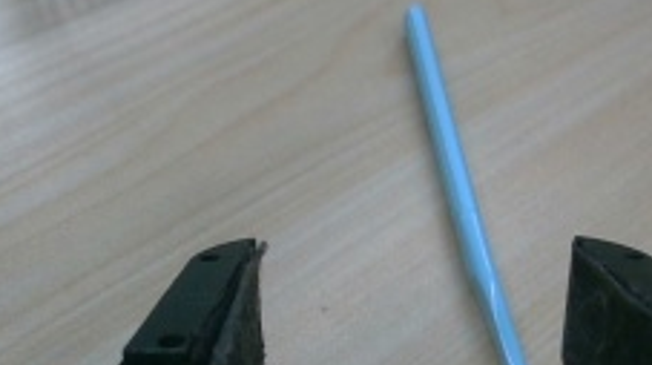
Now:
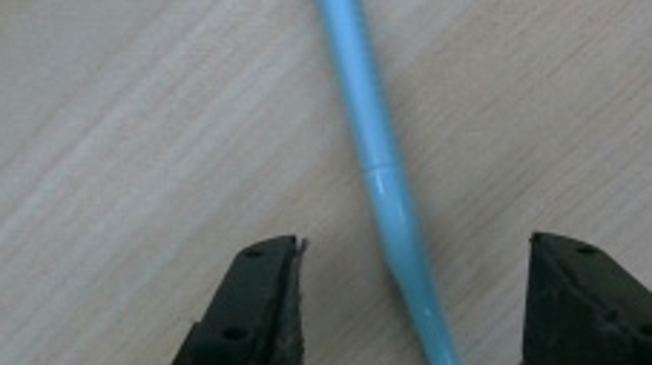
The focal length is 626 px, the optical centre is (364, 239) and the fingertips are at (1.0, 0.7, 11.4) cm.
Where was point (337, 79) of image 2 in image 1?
[441, 175]
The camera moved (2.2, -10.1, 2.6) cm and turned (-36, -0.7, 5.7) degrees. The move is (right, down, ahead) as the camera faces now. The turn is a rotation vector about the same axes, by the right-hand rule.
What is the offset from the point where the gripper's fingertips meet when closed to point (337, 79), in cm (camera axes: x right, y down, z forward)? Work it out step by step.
Match in image 1: (441, 175)
Lens distortion: small
With the camera's turn undone = (441, 175) rotated by (36, 0.7, -5.7) degrees = (443, -334)
Disparity in y = -334 − 79 = -413 px
Pixels from centre = -334 − 239 = -573 px
Depth = (focal length × move down − pixels from centre × move ahead) ÷ disparity = (626 × (-10.1) − (-573) × 2.6) ÷ (-413) = (-6322.6 − (-1489.8)) ÷ (-413) = -4832.8 ÷ (-413) = 11.7 cm
Right of the camera = (x − centre x) × depth ÷ focal length = (337 − 364) × 11.7 ÷ 626 = -0.5 cm
Down from the camera = (y − centre y) × depth ÷ focal length = (79 − 239) × 11.7 ÷ 626 = -3.0 cm
From the fingertips = (right, down, depth) − fingertips = (-0.5, -3.0, 11.7) − (1.0, 0.7, 11.4) = (-1.5, -3.7, 0.3) cm
Between the fingers? no
